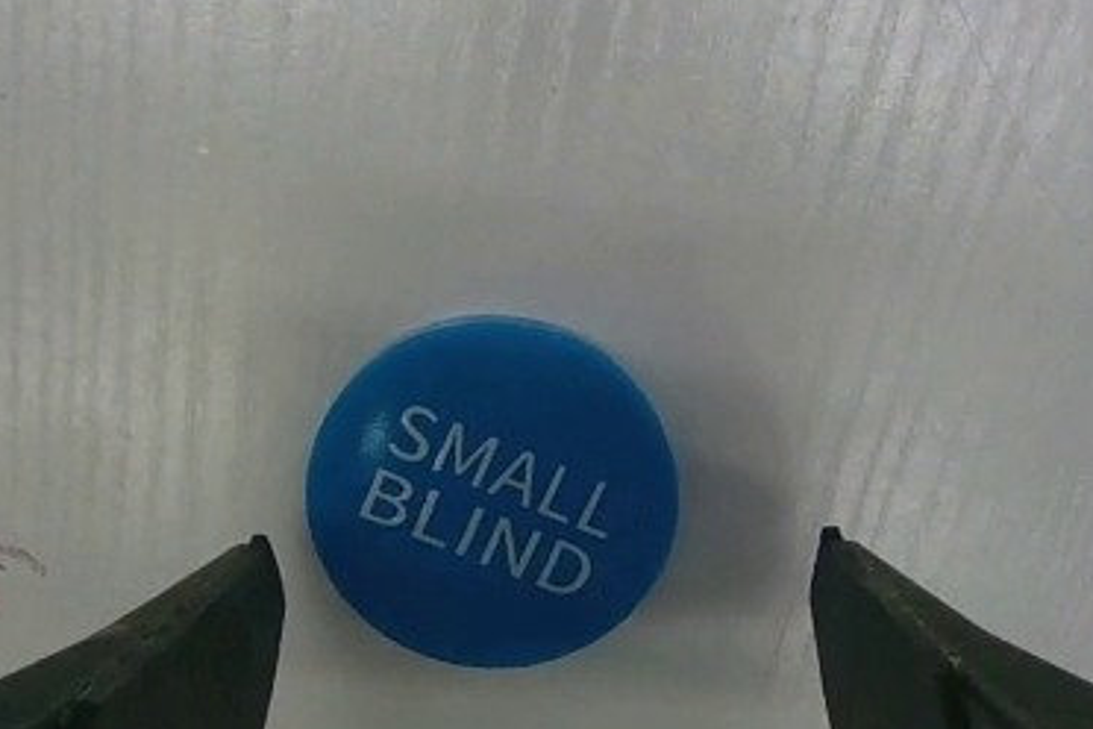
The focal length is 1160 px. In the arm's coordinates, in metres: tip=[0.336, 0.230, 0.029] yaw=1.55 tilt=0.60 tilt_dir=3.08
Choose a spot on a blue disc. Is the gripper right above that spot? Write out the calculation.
Blue disc: pixel (489, 486)
Going straight down, the gripper lands at: (546, 545)
Offset right in the picture: about -0.007 m
Offset up in the picture: about 0.009 m
Picture right, in the arm's axes = (cos(yaw), sin(yaw)) = (cos(1.55), sin(1.55)) = (0.021, 1.000)
Picture up, in the arm's axes = (-sin(yaw), cos(yaw)) = (-1.000, 0.021)
Move = offset right * picture right + offset up * picture up = -0.007 * (0.021, 1.000) + 0.009 * (-1.000, 0.021) = (-0.009, -0.007) m
New position = tip + move = (0.336, 0.230) + (-0.009, -0.007) = (0.327, 0.223) m
Distance to move = sqrt((-0.009)^2 + (-0.007)^2) = 0.011 m
Lined up (within 0.02 m)? 0.011 < 0.02, so yes
